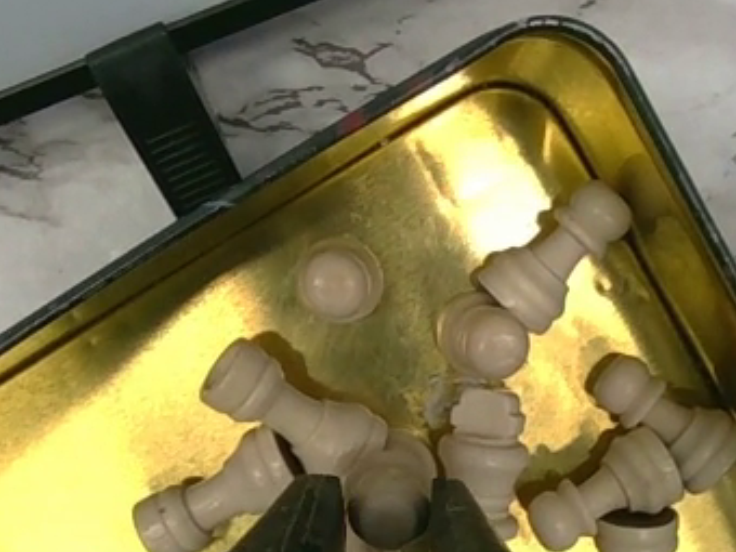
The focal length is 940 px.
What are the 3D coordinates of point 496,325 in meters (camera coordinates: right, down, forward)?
(0.021, 0.008, 0.155)

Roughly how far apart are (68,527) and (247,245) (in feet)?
0.212

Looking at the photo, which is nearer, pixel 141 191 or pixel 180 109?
pixel 180 109

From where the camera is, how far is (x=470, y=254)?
0.178 meters

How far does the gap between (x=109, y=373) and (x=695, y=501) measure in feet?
0.381

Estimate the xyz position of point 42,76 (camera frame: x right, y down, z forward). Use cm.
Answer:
(-5.2, -3.1, 15.7)

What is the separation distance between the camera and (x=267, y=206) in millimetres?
175

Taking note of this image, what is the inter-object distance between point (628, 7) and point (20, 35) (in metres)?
0.108

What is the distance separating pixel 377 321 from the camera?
0.178 meters

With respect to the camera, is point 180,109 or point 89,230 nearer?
point 180,109

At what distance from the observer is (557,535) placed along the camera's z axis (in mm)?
165

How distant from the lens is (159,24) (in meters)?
0.145

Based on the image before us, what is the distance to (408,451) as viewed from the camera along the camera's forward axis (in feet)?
0.559

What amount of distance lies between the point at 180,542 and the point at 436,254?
0.232 feet

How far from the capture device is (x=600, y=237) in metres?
0.163

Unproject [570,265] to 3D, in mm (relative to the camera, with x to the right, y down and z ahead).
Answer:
(36, -2, 164)

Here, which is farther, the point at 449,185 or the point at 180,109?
the point at 449,185

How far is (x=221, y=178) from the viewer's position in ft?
0.517

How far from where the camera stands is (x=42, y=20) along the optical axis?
5.91 inches

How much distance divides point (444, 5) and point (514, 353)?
7.0cm

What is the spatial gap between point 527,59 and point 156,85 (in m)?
0.060
